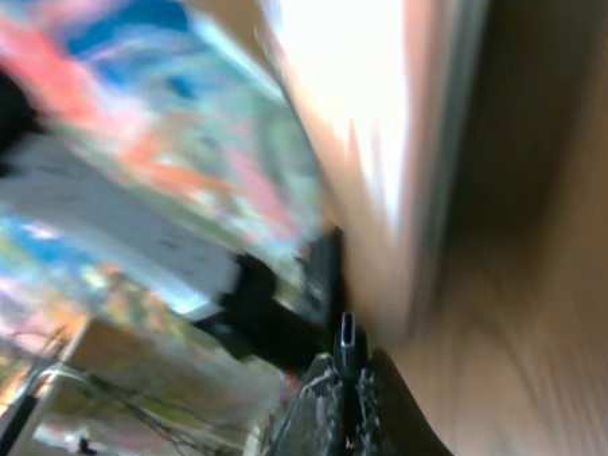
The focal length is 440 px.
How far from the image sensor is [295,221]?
114.2 centimetres

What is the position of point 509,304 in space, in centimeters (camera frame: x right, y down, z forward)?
(18.2, 6.8, 37.1)

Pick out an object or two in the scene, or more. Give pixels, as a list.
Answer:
- charger (345, 330)
- pale bright band (371, 110)

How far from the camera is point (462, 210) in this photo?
48.4cm

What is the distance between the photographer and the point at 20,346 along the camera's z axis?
153.4 cm

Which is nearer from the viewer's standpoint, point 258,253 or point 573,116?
point 573,116

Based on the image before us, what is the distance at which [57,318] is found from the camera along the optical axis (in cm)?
156.9

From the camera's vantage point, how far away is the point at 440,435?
1.151 feet

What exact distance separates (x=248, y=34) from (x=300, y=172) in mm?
332

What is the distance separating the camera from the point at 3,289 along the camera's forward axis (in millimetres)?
1488

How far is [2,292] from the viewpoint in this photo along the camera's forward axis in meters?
1.50

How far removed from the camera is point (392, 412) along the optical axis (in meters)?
0.07

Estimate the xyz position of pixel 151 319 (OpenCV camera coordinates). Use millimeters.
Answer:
(-518, 313, 1538)

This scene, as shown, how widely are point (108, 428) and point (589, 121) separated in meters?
2.14

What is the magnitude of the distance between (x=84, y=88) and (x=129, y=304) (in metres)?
0.78

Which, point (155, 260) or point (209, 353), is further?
point (209, 353)

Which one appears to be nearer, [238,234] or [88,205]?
[88,205]

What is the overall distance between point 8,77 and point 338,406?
338 mm
